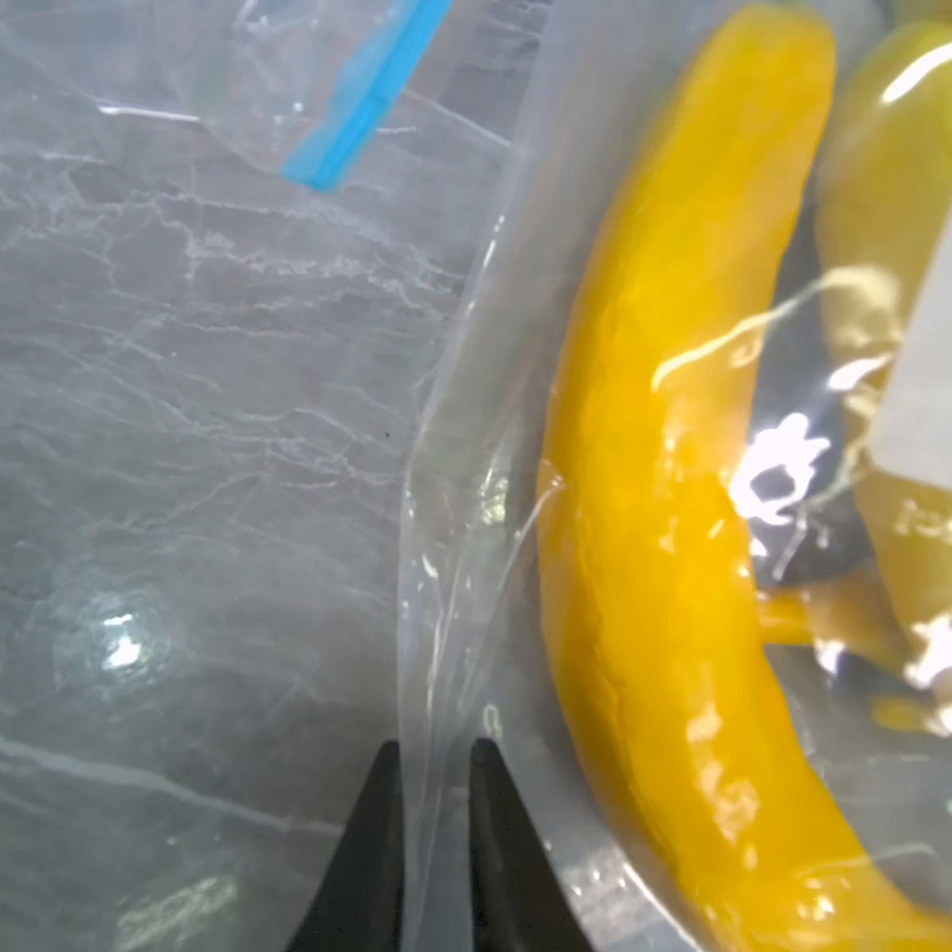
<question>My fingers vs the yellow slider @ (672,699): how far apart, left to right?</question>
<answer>Right 1.4 inches</answer>
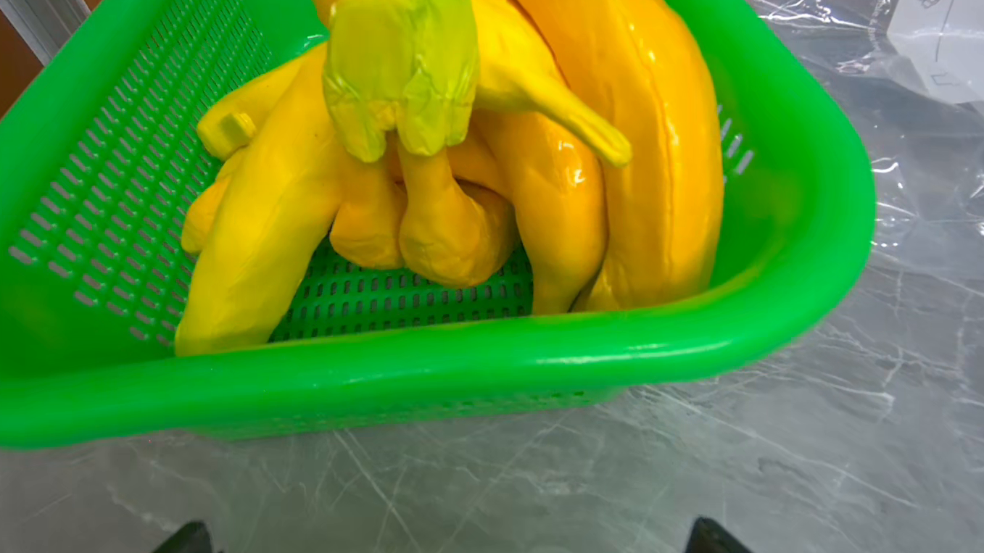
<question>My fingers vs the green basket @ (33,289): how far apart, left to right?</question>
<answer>Left 5.2 inches</answer>
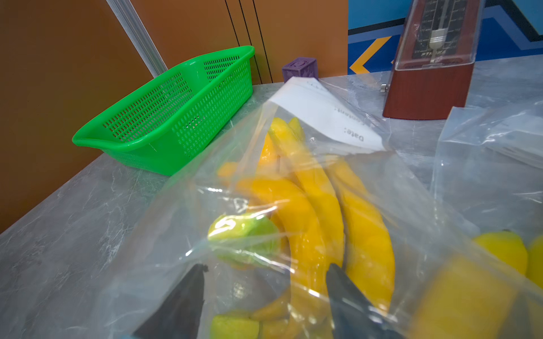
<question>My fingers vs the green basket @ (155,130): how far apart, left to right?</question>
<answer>Left 6.3 inches</answer>
